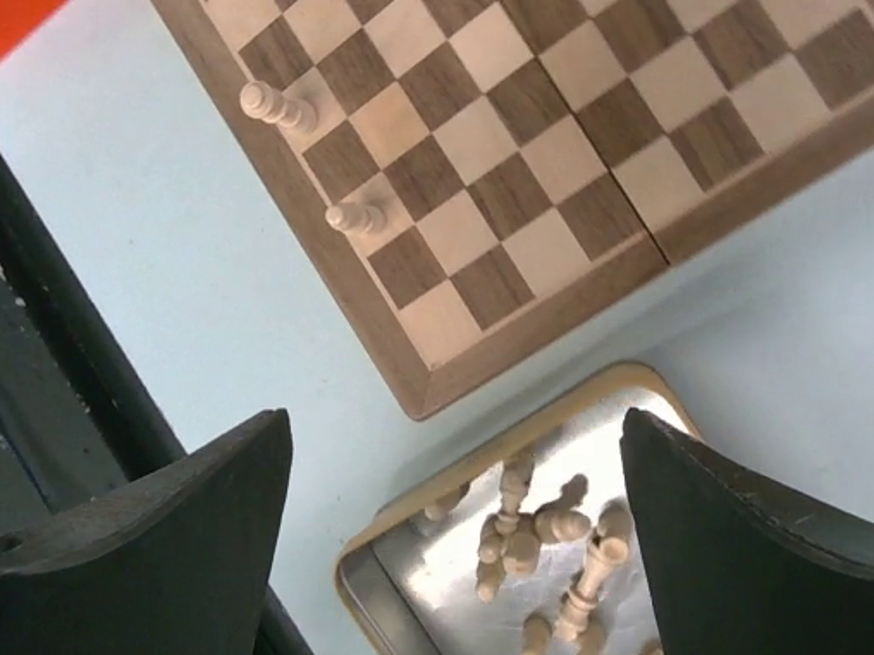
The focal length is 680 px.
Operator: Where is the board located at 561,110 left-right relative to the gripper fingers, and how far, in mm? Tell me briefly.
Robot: From here, 47mm to the right.
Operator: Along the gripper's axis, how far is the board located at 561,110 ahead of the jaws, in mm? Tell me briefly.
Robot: Something like 191mm.
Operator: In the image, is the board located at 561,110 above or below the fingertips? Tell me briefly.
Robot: In the image, the board located at 561,110 is above the fingertips.
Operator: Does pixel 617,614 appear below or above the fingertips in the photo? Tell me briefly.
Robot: In the photo, pixel 617,614 is below the fingertips.
